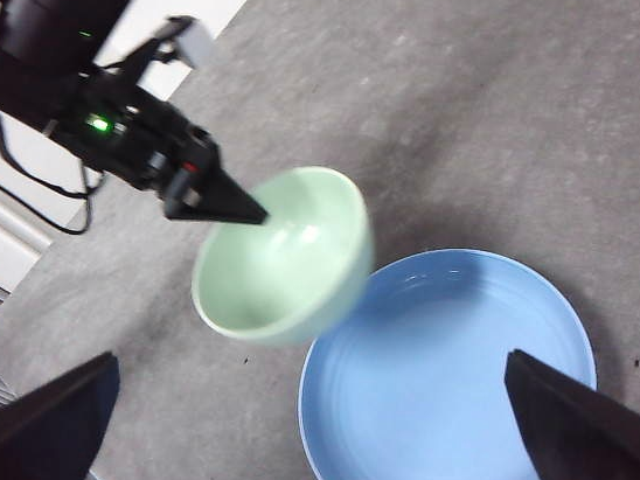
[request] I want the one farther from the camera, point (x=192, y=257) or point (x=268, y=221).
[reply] point (x=192, y=257)
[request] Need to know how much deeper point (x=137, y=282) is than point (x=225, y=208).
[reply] 240 millimeters
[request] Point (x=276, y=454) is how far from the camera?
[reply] 399 millimeters
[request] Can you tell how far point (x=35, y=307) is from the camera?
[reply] 703 millimeters
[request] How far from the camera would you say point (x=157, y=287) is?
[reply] 596 millimeters
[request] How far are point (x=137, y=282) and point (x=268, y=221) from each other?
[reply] 273 millimeters
